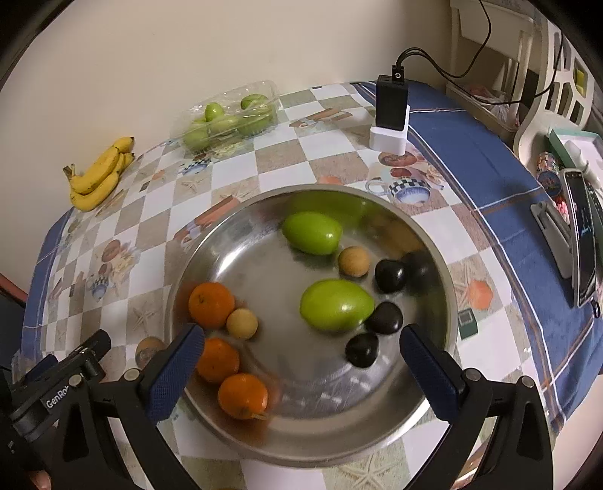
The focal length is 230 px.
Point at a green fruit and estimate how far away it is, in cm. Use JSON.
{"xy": [334, 305], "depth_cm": 15.6}
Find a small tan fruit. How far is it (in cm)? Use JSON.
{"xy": [354, 261], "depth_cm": 18.2}
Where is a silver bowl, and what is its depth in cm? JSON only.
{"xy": [331, 411], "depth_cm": 14.9}
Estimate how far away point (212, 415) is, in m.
0.136
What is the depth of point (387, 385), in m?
0.149
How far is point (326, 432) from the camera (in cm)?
13.5
